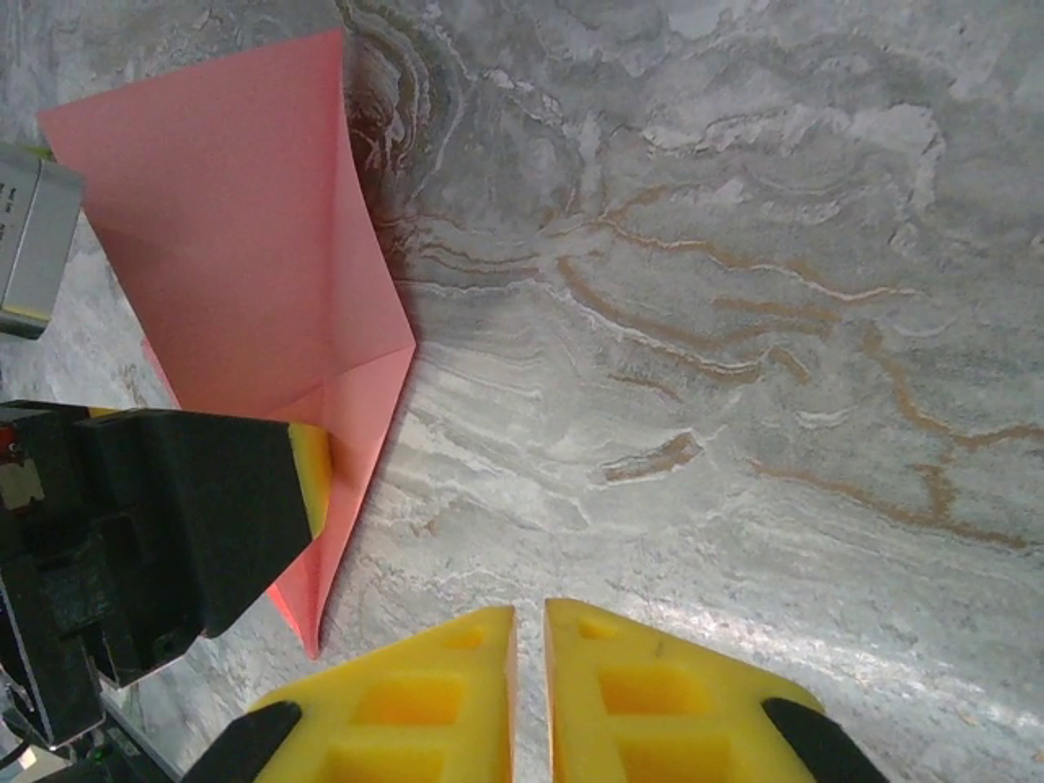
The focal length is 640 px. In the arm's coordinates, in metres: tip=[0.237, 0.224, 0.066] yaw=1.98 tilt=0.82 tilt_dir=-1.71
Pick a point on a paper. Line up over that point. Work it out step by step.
Paper: pixel (225, 211)
Spot straight below the gripper: (698, 552)
Error right in the picture ≈ -0.131 m
Error up in the picture ≈ 0.086 m
Picture right, in the arm's axes = (cos(yaw), sin(yaw)) = (cos(1.98), sin(1.98)) = (-0.398, 0.917)
Picture up, in the arm's axes = (-sin(yaw), cos(yaw)) = (-0.917, -0.398)
Move = error right × picture right + error up × picture up = -0.131 × (-0.398, 0.917) + 0.086 × (-0.917, -0.398) = (-0.027, -0.154) m
New position = tip + move = (0.237, 0.224) + (-0.027, -0.154) = (0.210, 0.070) m
Length of the move = √((-0.027)² + (-0.154)²) = 0.156 m
Lined up to begin with (within 0.02 m)? 0.156 ≥ 0.02, so no
